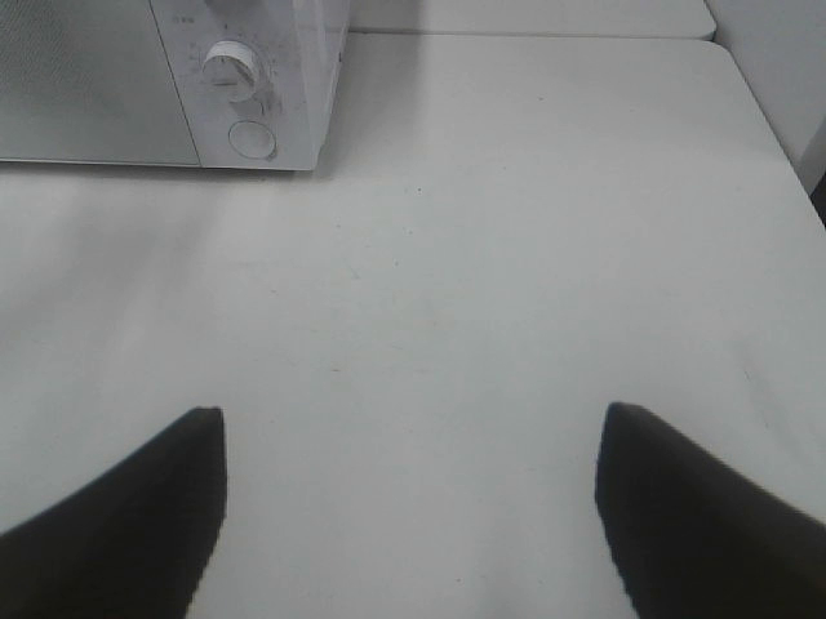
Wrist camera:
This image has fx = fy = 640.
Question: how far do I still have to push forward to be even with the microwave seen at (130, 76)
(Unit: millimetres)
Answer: The approach depth from the fingertips to the microwave seen at (130, 76) is about 385 millimetres.

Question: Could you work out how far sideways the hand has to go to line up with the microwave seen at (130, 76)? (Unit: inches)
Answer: Compared with the fingertips, the microwave seen at (130, 76) sits off to the side by 7.5 inches to the left.

